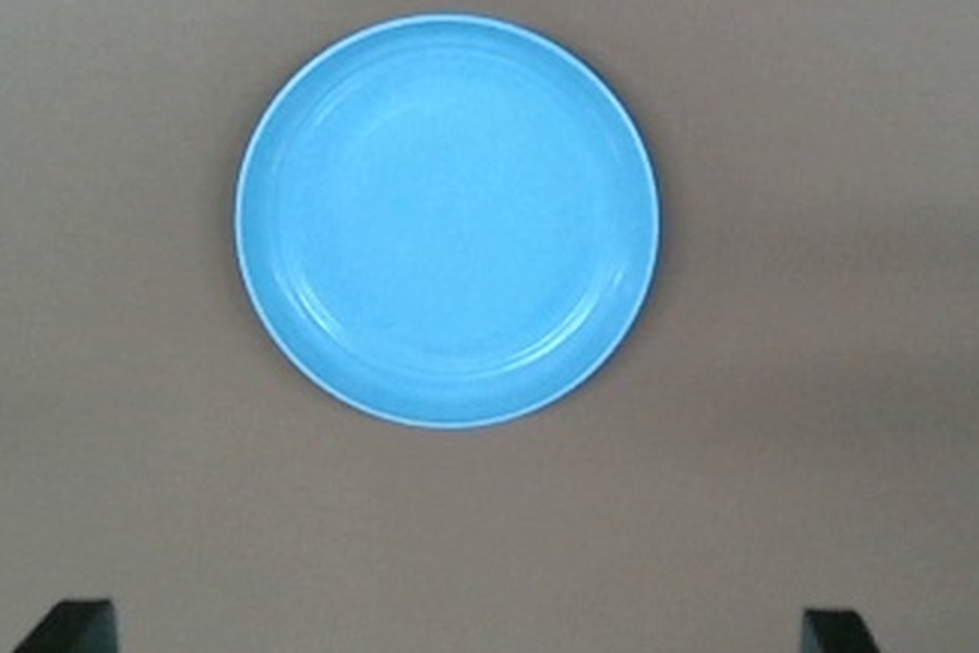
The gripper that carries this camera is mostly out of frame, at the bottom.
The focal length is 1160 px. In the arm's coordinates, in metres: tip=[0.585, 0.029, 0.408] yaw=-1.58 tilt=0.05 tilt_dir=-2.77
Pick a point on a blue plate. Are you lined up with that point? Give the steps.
Blue plate: at (447, 220)
Going straight down, the gripper lands at: (501, 205)
Offset right in the image ≈ -0.027 m
Offset up in the image ≈ -0.007 m
Image right, in the arm's axes = (cos(yaw), sin(yaw)) = (cos(-1.58), sin(-1.58)) = (-0.009, -1.000)
Image up, in the arm's axes = (-sin(yaw), cos(yaw)) = (1.000, -0.009)
Move = offset right * image right + offset up * image up = -0.027 * (-0.009, -1.000) + (-0.007) * (1.000, -0.009) = (-0.007, 0.027) m
New position = tip + move = (0.585, 0.029) + (-0.007, 0.027) = (0.578, 0.056) m
Distance to move = sqrt((-0.007)^2 + 0.027^2) = 0.028 m
Lined up (within 0.02 m)? 0.028 >= 0.02, so no
